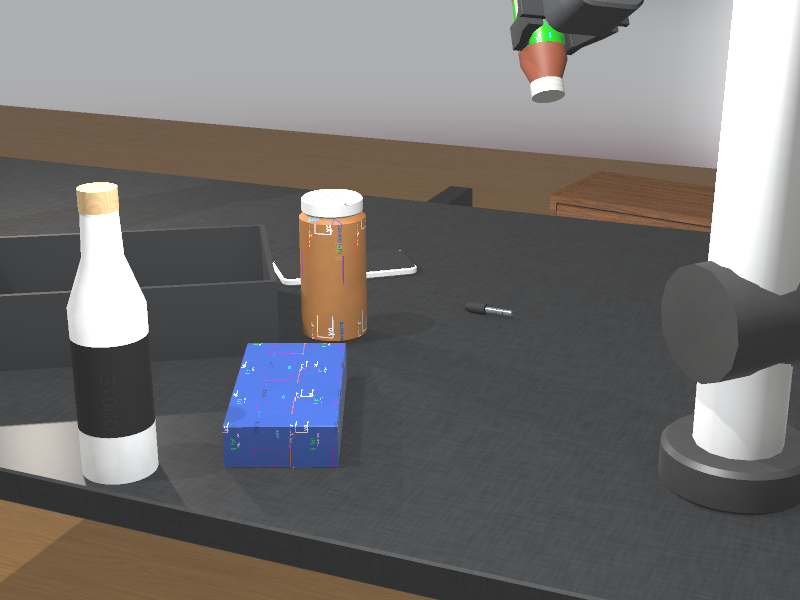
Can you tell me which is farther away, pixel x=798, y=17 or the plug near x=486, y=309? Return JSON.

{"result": "plug near x=486, y=309"}

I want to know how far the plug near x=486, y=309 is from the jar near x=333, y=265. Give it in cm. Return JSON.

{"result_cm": 19.5}

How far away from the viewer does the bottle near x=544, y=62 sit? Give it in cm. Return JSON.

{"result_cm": 113.3}

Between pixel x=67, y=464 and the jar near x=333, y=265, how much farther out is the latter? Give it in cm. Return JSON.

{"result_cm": 21.2}

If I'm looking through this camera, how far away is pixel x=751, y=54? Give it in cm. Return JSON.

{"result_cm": 86.1}

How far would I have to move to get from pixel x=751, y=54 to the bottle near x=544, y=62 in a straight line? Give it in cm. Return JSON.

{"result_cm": 29.7}

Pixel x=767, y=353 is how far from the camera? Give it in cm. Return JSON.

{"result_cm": 91.3}

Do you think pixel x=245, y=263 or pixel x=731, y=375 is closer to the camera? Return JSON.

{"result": "pixel x=731, y=375"}

